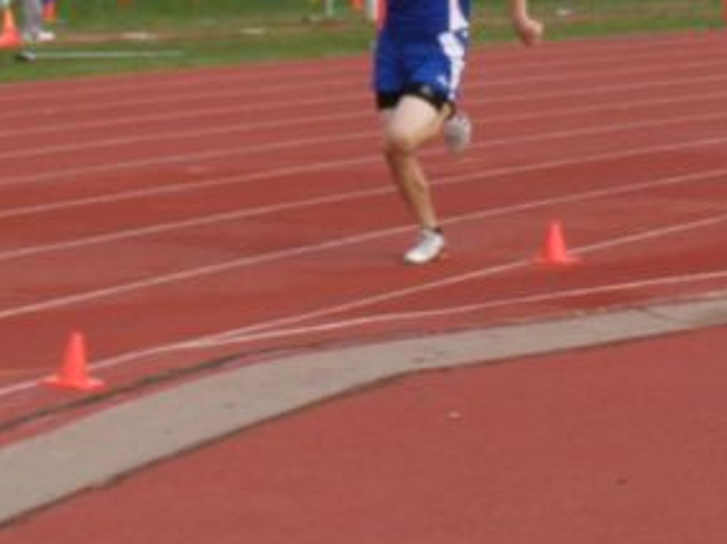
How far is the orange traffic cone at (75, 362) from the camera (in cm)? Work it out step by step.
Edges: (76, 331), (76, 392)
Actual size ≈ 20.4 cm
Size in the image = 392 - 331 = 61 px
Focal length ≈ 2770 px
Depth = focal length × actual size / size in the image = 2770 × 20.4 / 61 = 926.4 cm
